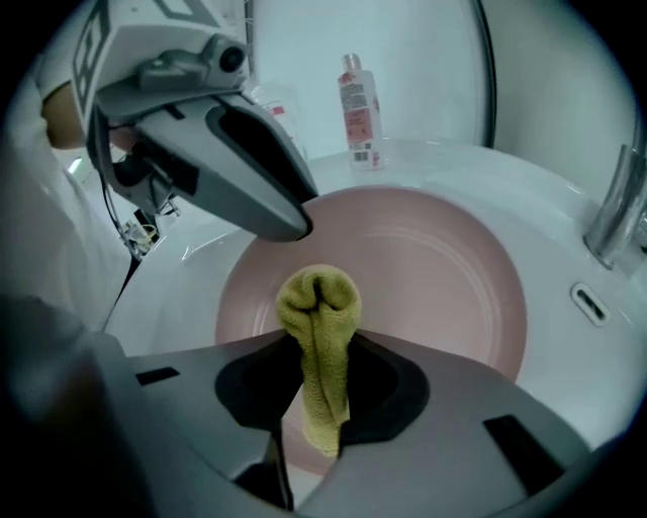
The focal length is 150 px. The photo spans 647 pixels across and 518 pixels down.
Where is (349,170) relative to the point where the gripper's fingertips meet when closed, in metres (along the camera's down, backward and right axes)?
(-0.228, -0.177, 0.057)

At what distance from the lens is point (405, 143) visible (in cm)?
23.9

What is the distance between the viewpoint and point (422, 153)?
0.218 m

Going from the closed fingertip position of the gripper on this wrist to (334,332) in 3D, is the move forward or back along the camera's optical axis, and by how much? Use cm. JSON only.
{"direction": "back", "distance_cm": 3.1}

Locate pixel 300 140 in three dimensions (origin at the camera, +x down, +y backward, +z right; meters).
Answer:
(-0.892, -0.997, -0.181)

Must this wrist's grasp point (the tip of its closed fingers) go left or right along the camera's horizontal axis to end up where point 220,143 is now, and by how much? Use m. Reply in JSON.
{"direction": "left", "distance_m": 0.041}

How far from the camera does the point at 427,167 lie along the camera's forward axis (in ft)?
0.709

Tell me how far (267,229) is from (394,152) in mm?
327

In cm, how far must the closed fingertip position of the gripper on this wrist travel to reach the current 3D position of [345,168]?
30.9

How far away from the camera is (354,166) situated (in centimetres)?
27.6

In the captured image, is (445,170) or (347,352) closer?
(347,352)

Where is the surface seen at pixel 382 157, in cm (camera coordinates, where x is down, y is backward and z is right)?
(-18.6, -24.7, 10.9)

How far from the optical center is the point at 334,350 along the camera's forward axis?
0.074 metres

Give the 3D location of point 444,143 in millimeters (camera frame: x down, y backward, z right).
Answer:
(-188, -179, 198)

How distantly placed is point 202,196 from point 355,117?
0.283 m

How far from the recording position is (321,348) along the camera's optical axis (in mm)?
75

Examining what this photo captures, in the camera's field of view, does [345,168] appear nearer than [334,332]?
No

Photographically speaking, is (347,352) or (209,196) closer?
(209,196)

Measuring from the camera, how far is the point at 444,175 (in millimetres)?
170

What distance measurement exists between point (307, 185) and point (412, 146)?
0.899 ft

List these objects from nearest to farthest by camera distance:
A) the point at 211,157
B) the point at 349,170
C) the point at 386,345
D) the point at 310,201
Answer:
the point at 211,157 < the point at 386,345 < the point at 310,201 < the point at 349,170

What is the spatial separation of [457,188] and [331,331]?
0.200m

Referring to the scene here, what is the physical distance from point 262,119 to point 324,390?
0.611ft

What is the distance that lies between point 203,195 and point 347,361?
0.373 feet

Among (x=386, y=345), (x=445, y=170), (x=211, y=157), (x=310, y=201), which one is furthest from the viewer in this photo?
(x=445, y=170)

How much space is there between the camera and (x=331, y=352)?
74 millimetres

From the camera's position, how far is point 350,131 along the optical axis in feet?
0.757
